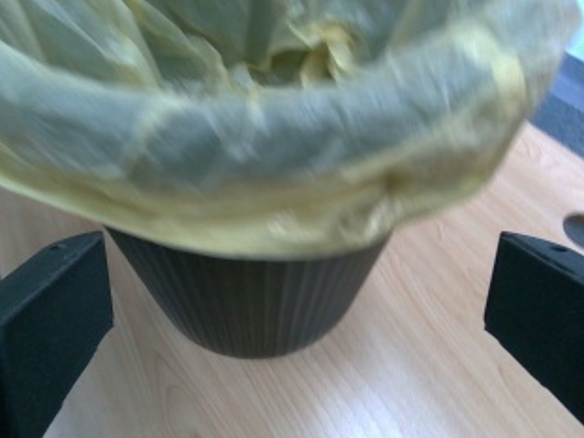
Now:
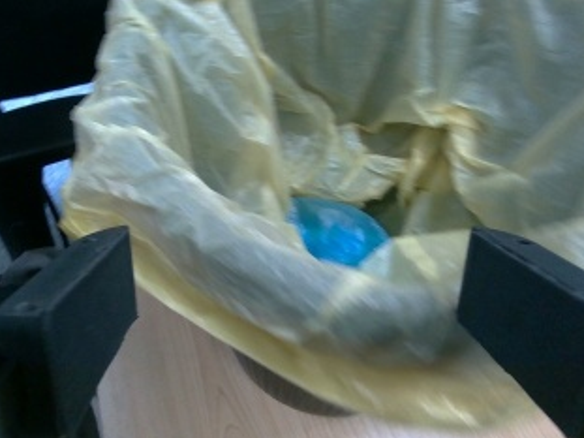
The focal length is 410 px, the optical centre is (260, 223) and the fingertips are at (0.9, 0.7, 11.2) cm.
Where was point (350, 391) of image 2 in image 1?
[205, 238]
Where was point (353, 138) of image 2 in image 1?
[245, 76]
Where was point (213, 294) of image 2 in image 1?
[43, 156]
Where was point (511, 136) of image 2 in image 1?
[380, 41]
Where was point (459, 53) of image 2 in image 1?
out of view
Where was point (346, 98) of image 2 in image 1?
[230, 36]
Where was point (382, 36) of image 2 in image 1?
out of view
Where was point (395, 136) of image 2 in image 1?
[286, 70]
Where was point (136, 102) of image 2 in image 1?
out of view
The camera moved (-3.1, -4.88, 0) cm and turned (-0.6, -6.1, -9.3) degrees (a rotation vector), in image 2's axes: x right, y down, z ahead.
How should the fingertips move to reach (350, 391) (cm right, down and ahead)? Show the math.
Same point in image 1: (205, 238)
Lens distortion: small
With the camera's turn undone = (205, 238) rotated by (0.6, 6.1, 9.3) degrees = (247, 228)
Disparity in y = 228 − 391 = -163 px
Pixels from centre = 228 − 223 = 5 px
Depth = (focal length × move down − pixels from centre × move ahead) / disparity = (410 × (-4.88) − 5 × 0) / (-163) = (-2000.8 − 0) / (-163) = -2000.8 / (-163) = 12.3 cm
Right of the camera = (x − centre x) × depth / focal length = (350 − 260) × 12.3 / 410 = 2.7 cm
Down from the camera = (y − centre y) × depth / focal length = (391 − 223) × 12.3 / 410 = 5.0 cm
From the fingertips = (right, down, depth) − fingertips = (2.7, 5.0, 12.3) − (0.9, 0.7, 11.2) = (1.8, 4.3, 1.1) cm
Is that point where the fingertips would close? no
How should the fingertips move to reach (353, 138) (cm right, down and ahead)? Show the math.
Same point in image 1: (245, 76)
Lens distortion: small
With the camera's turn undone = (245, 76) rotated by (0.6, 6.1, 9.3) degrees = (313, 73)
Disparity in y = 73 − 138 = -65 px
Pixels from centre = 73 − 223 = -150 px
Depth = (focal length × move down − pixels from centre × move ahead) / disparity = (410 × (-4.88) − (-150) × 0) / (-65) = (-2000.8 − 0) / (-65) = -2000.8 / (-65) = 30.8 cm
Right of the camera = (x − centre x) × depth / focal length = (353 − 260) × 30.8 / 410 = 7.0 cm
Down from the camera = (y − centre y) × depth / focal length = (138 − 223) × 30.8 / 410 = -6.4 cm
From the fingertips = (right, down, depth) − fingertips = (7.0, -6.4, 30.8) − (0.9, 0.7, 11.2) = (6.1, -7.1, 19.6) cm
Is that point where the fingertips would close? no
